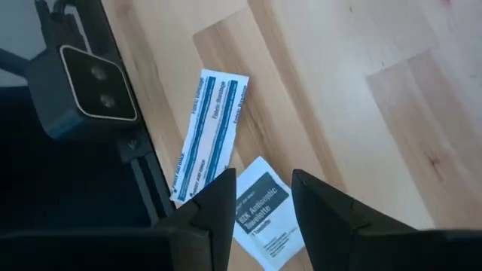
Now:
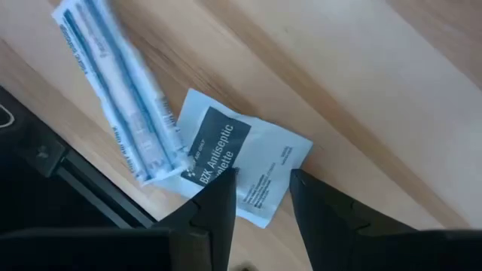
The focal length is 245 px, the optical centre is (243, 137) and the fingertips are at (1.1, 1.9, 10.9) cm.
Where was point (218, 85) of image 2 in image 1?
[281, 159]
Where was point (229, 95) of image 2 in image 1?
[284, 169]
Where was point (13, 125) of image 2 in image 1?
[134, 121]
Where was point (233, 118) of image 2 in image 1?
[279, 185]
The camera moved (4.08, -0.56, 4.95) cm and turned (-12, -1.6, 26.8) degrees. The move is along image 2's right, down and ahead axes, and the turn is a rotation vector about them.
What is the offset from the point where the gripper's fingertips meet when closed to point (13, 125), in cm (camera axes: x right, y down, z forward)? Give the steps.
Match in image 1: (134, 121)
Lens distortion: small
Without the rotation = (134, 121) rotated by (12, 1.6, -26.8) degrees = (133, 121)
Shift in x = 133 - 13 = 120 px
Pixels from centre = 133 - 243 = -110 px
Depth = (focal length × move right - pixels from centre × move ahead) / shift = (245 × 4.08 - (-110) × 4.95) / 120 = (999.6 - (-544.5)) / 120 = 1544.1 / 120 = 12.9 cm
Right of the camera = (x - centre x) × depth / focal length = (13 - 243) × 12.9 / 245 = -12.1 cm
Down from the camera = (y - centre y) × depth / focal length = (125 - 137) × 12.9 / 245 = -0.6 cm
Offset = (right, down, depth) - fingertips = (-12.1, -0.6, 12.9) - (1.1, 1.9, 10.9) = (-13.2, -2.5, 2.0) cm
Between the fingers? no
